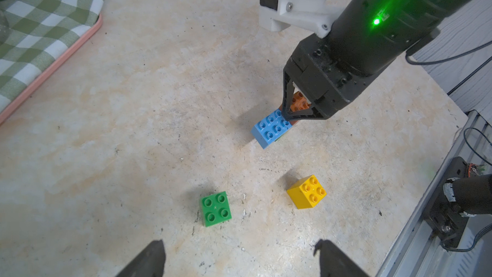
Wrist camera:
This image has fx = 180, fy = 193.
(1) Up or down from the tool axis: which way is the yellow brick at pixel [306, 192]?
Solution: Down.
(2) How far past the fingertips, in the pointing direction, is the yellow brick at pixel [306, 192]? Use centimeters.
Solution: Approximately 13.3 cm.
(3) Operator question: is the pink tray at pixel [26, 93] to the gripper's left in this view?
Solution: Yes.
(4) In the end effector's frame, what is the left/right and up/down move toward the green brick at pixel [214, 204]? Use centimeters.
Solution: Left: 2.6 cm / down: 7.1 cm.
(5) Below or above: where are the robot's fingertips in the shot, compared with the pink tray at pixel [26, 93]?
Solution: Below.
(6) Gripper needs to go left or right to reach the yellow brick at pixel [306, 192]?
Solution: Right.
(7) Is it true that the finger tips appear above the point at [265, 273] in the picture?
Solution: Yes.
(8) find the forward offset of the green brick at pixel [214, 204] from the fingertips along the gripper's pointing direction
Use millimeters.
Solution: Approximately 99 mm.
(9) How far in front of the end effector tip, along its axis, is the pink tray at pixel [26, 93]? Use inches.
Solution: Approximately 6.6 in.
